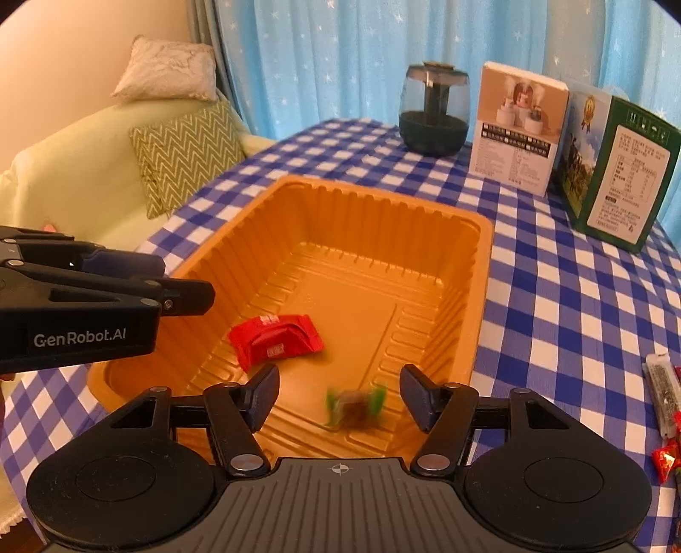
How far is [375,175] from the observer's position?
1.453 feet

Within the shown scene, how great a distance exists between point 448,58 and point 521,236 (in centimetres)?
55.9

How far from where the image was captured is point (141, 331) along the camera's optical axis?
0.096 m

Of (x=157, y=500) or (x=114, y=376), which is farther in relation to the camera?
(x=114, y=376)

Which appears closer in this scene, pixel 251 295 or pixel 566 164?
pixel 251 295

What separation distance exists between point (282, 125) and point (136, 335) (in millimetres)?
1267

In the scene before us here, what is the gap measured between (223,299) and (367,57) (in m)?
0.854

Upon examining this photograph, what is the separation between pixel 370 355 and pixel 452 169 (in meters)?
0.370

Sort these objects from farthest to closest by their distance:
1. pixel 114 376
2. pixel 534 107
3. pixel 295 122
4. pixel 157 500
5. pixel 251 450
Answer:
pixel 295 122
pixel 534 107
pixel 114 376
pixel 251 450
pixel 157 500

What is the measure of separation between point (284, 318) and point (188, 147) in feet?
3.409

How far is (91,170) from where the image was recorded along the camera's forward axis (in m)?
0.839

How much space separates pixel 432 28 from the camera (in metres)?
0.548

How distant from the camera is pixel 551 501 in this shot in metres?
0.039

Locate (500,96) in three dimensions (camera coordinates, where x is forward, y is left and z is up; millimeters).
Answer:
(352, -233, 287)

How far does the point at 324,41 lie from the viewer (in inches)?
29.44

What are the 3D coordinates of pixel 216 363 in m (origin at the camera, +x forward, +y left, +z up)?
(0.241, 0.099, -0.055)

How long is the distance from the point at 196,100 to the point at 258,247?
3.721 ft

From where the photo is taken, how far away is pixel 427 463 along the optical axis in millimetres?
57

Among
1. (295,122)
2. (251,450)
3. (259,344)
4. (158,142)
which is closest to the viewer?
(251,450)

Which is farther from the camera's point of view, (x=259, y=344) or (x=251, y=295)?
(x=251, y=295)

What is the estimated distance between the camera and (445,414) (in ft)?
0.252

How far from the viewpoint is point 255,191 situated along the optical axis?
0.421 metres

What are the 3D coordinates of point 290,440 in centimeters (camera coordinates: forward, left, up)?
(19.8, 3.3, -9.8)
